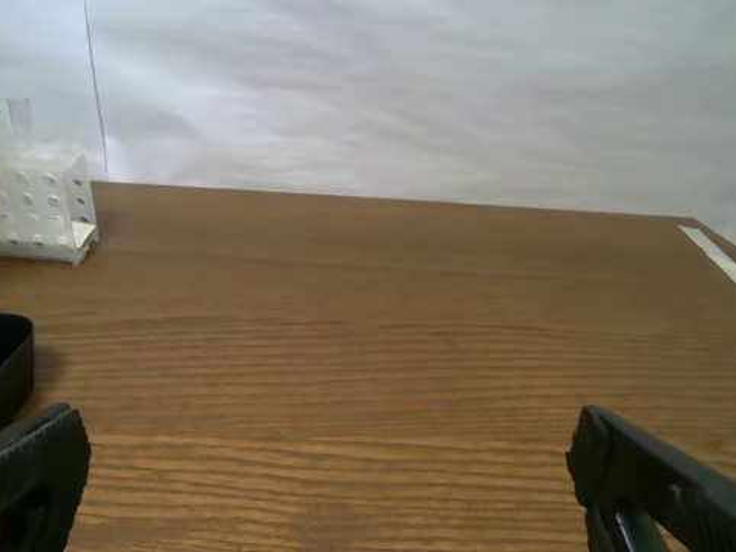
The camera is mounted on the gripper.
In the comparison between the surface at <601, 86> and the surface at <387, 425>, the closer to the camera is the surface at <387, 425>.
The surface at <189, 483> appears at a camera distance of 27.1 centimetres.
Out of the surface at <55, 25> and the surface at <634, 371>, the one further from the camera is the surface at <55, 25>.
The depth of the surface at <629, 282> is 55.0 centimetres.
In camera coordinates, the surface at <207, 520> has a depth of 25.5 centimetres.
Taking depth into account, the surface at <207, 520> and the surface at <601, 86> are 61.8 centimetres apart.
